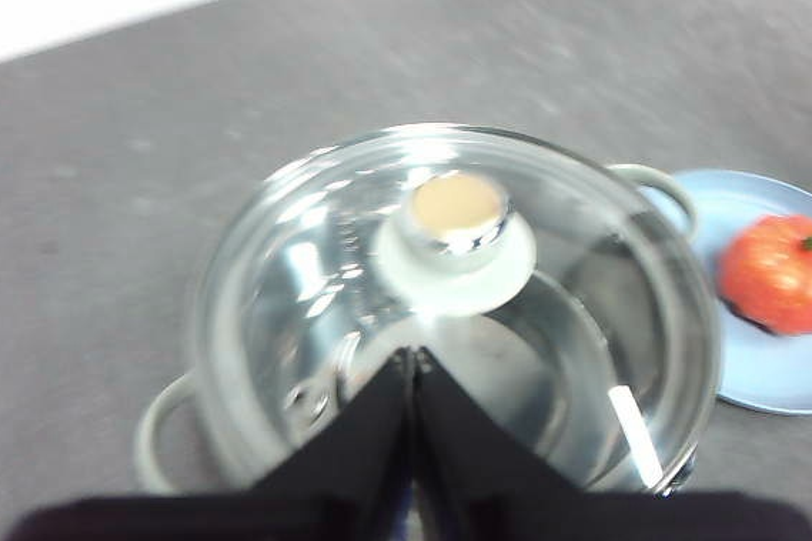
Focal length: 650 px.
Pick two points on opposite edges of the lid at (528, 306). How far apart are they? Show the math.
True size ≈ 24.4 cm
Edges: (196, 301), (711, 309)
Size in the image = √((711 - 196)² + (309 - 301)²) = 515 px
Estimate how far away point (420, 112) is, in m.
0.602
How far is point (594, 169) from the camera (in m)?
0.356
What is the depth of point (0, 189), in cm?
56.1
